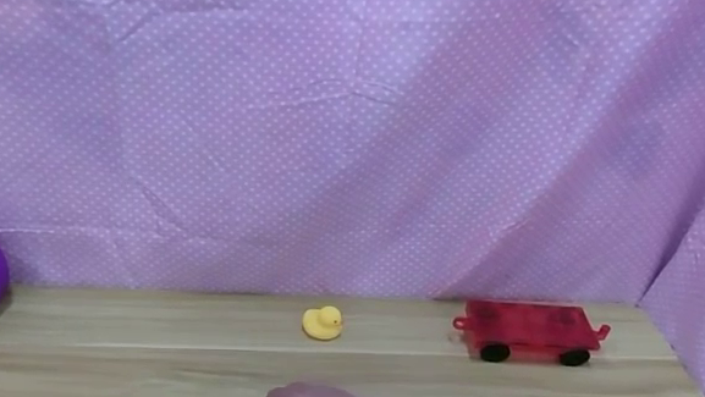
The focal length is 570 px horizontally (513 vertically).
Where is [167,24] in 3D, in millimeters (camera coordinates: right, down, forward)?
(-186, -191, 593)

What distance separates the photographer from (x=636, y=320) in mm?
763

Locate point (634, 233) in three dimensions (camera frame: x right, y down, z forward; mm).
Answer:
(359, 51, 727)

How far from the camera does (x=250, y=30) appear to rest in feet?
1.959

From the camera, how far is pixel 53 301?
2.271 ft

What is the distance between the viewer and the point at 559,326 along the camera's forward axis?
0.688 m

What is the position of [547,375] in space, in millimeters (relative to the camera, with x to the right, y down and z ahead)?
(235, 237, 661)

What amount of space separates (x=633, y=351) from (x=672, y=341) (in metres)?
0.061

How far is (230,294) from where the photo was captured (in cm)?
74.3

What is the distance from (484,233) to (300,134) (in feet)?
0.877

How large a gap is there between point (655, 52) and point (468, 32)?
191mm

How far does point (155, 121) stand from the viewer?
0.638m

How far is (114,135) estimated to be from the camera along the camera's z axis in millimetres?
641

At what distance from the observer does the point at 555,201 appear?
2.217ft

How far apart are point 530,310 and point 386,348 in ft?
0.631

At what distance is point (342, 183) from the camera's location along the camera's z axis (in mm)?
638

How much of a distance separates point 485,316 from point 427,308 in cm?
8.3
